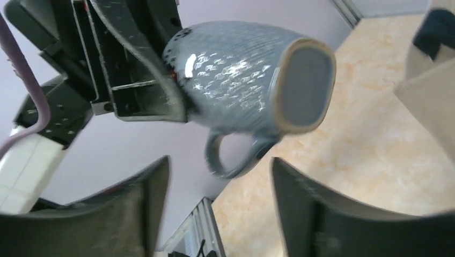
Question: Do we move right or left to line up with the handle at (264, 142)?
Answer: Right

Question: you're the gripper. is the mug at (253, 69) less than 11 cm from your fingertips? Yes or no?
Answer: Yes

